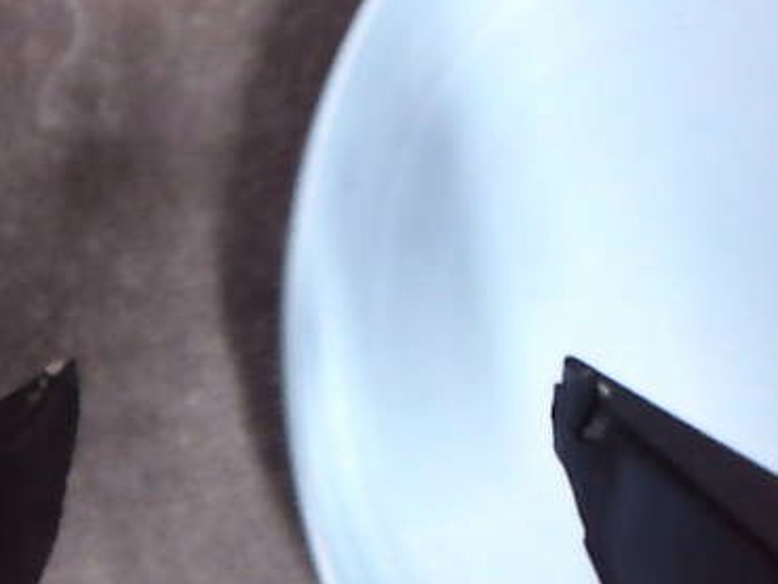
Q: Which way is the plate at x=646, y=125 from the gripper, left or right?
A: right
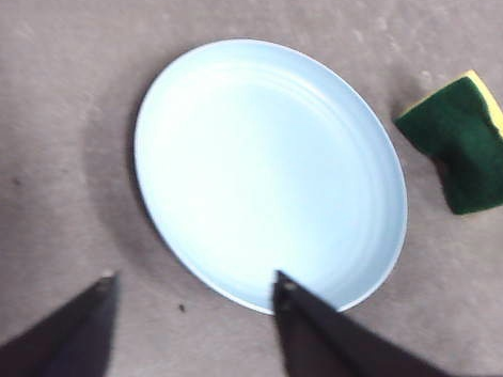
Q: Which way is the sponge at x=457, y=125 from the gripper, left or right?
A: right
